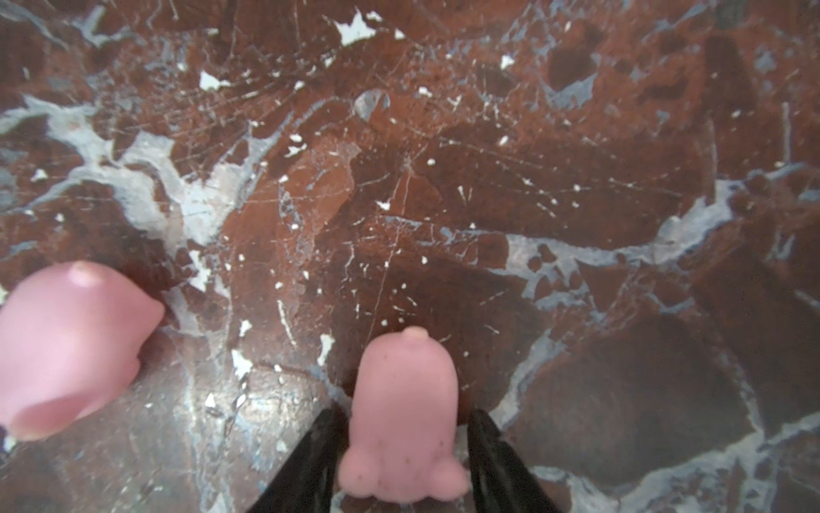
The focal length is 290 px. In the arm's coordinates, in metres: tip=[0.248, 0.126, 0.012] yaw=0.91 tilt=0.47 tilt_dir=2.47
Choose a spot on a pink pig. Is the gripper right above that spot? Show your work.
Pink pig: pixel (406, 400)
Spot straight below the gripper: (395, 424)
Error right in the picture ≈ 0.003 m
Error up in the picture ≈ 0.011 m
Picture right, in the arm's axes = (cos(yaw), sin(yaw)) = (cos(0.91), sin(0.91)) = (0.614, 0.790)
Picture up, in the arm's axes = (-sin(yaw), cos(yaw)) = (-0.790, 0.614)
Move = error right × picture right + error up × picture up = 0.003 × (0.614, 0.790) + 0.011 × (-0.790, 0.614) = (-0.007, 0.009) m
Target = tip + move = (0.248, 0.126) + (-0.007, 0.009) = (0.241, 0.135) m
Distance to move = √((-0.007)² + 0.009²) = 0.011 m
Lined up (within 0.02 m)? 0.011 < 0.02, so yes
